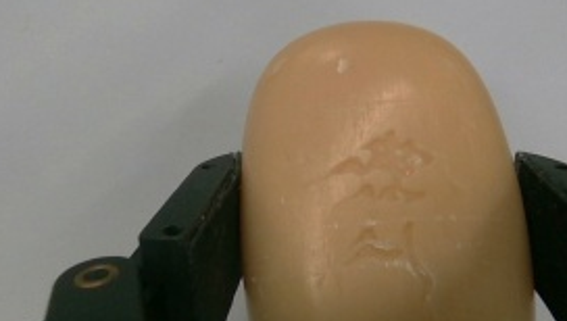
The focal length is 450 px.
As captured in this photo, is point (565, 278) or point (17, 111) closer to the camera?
point (565, 278)

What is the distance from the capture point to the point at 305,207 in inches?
3.13

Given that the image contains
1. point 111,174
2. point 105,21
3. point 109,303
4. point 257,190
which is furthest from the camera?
point 105,21

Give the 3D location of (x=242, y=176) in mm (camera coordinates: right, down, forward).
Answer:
(-8, 3, 91)

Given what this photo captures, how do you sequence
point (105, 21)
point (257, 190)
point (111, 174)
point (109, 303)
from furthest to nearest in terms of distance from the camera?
point (105, 21)
point (111, 174)
point (257, 190)
point (109, 303)

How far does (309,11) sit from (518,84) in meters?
0.084

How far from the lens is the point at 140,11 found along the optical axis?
0.608 feet

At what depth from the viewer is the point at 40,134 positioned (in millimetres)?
171

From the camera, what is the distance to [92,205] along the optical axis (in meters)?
0.159

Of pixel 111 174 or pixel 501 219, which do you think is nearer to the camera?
pixel 501 219

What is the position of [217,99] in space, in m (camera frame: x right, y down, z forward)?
(-0.023, -0.022, 0.169)

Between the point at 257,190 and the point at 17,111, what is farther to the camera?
the point at 17,111

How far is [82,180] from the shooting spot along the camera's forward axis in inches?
6.41

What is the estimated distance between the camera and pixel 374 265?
7.4cm

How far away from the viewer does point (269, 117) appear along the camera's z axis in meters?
0.089

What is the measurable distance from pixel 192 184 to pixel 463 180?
0.162ft

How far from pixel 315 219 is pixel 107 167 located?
108 millimetres

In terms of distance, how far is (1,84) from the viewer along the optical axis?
0.590 feet

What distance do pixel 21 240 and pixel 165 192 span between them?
0.159ft

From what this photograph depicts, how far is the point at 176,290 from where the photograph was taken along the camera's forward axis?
70 millimetres

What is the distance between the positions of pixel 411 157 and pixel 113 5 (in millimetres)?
154

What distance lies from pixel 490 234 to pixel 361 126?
0.098 feet

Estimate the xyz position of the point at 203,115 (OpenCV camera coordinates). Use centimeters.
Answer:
(-2.8, -1.6, 16.7)
